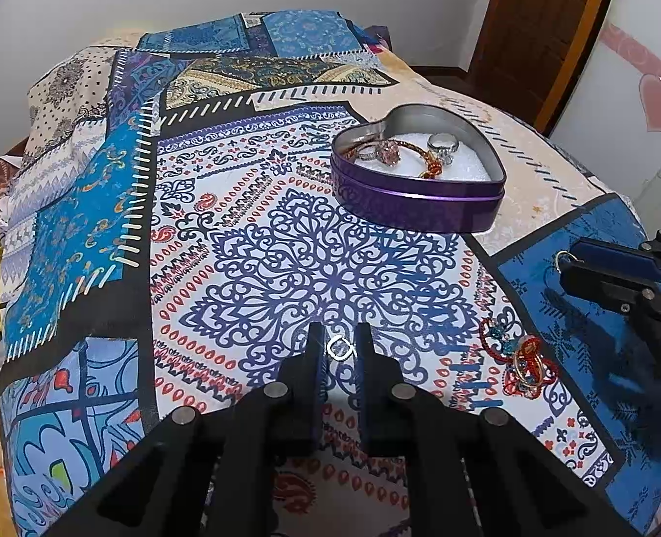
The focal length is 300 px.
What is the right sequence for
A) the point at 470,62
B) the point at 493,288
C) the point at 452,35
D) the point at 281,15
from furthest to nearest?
the point at 470,62 → the point at 452,35 → the point at 281,15 → the point at 493,288

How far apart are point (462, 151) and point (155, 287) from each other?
0.191m

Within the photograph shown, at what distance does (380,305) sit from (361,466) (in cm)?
7.3

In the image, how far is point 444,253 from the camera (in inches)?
5.98

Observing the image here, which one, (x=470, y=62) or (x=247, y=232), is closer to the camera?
(x=247, y=232)

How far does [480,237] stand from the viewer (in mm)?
156

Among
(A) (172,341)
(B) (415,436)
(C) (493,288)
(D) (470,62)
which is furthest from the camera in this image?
(D) (470,62)

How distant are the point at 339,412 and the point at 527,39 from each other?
208.8 centimetres

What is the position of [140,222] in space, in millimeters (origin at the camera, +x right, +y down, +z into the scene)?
(-110, -25, 148)

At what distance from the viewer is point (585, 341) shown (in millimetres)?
115

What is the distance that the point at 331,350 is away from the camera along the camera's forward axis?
12.4 cm

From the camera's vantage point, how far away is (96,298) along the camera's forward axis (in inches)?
4.32

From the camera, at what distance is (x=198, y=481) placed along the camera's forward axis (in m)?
0.055

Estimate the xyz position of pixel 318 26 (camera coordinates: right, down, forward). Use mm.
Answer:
(-32, -551, 525)

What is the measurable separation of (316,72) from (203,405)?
1.004 ft

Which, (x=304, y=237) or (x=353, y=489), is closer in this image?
(x=353, y=489)

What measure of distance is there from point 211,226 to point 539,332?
186 millimetres

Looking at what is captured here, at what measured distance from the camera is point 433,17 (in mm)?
1296

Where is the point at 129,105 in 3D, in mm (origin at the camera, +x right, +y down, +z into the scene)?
(-270, -213, 290)

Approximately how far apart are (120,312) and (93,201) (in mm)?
108

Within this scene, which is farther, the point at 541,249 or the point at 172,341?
the point at 541,249

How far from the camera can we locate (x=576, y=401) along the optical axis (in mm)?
97

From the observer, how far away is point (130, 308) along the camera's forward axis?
0.113 m
